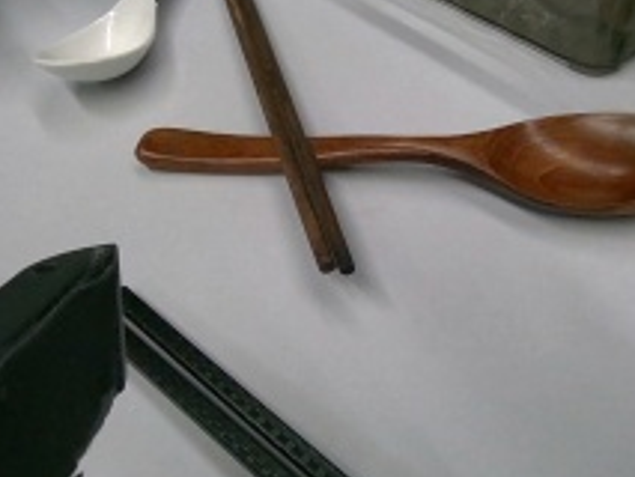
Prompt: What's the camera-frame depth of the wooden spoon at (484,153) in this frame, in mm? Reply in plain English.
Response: Relative to the camera, the wooden spoon at (484,153) sits at a depth of 194 mm.

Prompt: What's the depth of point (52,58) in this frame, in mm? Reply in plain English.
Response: Relative to the camera, point (52,58) sits at a depth of 258 mm.

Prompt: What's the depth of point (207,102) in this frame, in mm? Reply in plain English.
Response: Relative to the camera, point (207,102) sits at a depth of 248 mm.

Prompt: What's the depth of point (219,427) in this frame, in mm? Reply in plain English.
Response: Relative to the camera, point (219,427) sits at a depth of 156 mm.

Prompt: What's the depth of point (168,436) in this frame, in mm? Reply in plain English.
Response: Relative to the camera, point (168,436) sits at a depth of 158 mm.

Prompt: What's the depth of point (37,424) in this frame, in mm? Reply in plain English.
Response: Relative to the camera, point (37,424) sits at a depth of 68 mm.

